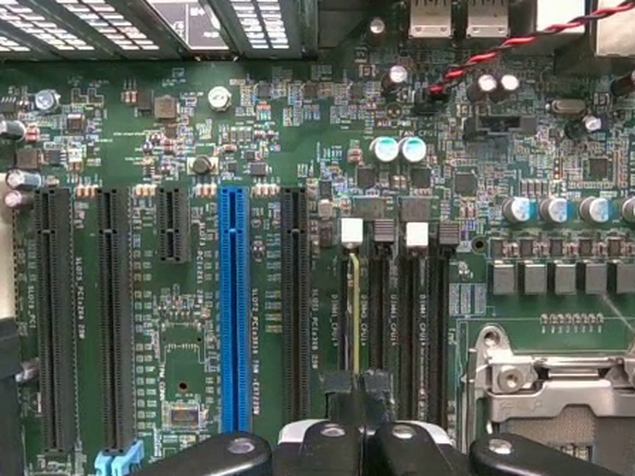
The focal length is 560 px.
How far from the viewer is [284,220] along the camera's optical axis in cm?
18.8

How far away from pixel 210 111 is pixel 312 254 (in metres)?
0.06

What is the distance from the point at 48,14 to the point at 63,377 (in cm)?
12.0

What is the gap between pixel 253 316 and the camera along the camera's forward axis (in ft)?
0.65

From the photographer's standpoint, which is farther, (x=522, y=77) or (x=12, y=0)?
(x=522, y=77)

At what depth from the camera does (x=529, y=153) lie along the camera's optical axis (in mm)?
192

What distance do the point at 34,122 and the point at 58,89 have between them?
1.4 cm

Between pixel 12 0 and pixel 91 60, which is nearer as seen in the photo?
pixel 12 0

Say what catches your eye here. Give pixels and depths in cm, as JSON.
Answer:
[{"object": "green motherboard", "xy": [295, 224], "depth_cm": 18.9}]

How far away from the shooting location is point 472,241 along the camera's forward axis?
0.19m

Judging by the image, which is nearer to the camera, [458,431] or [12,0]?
[12,0]

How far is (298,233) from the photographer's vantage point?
187mm

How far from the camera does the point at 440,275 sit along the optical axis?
19.3 cm

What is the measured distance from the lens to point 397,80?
17.9 centimetres

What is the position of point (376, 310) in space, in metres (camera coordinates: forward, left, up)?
(0.195, -0.021, -0.025)

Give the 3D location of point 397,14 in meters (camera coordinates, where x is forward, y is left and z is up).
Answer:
(0.180, -0.026, 0.073)

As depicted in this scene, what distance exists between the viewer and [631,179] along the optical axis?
192 mm

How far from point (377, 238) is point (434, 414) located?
2.75 inches
